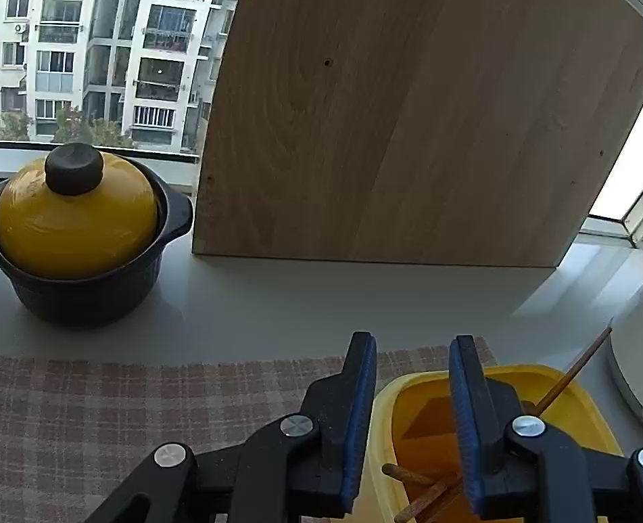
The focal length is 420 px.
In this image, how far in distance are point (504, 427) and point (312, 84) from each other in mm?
324

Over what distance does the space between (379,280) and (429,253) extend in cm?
8.1

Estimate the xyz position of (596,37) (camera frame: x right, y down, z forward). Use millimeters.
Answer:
(309, -266, 357)

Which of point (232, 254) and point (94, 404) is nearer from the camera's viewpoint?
point (94, 404)

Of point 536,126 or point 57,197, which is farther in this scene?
point 536,126

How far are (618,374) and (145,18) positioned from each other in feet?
2.262

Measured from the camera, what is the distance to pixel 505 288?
52.0cm

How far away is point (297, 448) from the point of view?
0.075m

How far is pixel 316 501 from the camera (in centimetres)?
6.9

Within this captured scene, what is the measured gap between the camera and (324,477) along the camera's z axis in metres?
0.072

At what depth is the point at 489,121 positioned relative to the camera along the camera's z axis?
402 millimetres

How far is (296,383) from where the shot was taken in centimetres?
33.3

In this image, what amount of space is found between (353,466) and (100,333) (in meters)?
0.307

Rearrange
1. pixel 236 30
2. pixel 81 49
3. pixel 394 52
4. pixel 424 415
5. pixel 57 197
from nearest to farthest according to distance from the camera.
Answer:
pixel 424 415, pixel 57 197, pixel 236 30, pixel 394 52, pixel 81 49

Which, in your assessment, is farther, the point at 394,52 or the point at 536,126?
the point at 536,126

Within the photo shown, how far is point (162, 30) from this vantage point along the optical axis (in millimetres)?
383

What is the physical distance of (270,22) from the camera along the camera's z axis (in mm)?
295

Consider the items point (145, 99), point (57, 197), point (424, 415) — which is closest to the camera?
point (424, 415)

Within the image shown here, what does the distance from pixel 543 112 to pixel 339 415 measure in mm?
458

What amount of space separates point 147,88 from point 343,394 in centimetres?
45.4

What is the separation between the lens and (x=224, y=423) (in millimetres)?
290

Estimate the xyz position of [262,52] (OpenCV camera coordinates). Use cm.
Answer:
(-5.5, -16.7, 30.8)

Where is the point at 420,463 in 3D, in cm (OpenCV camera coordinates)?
(6.3, 14.4, 26.4)
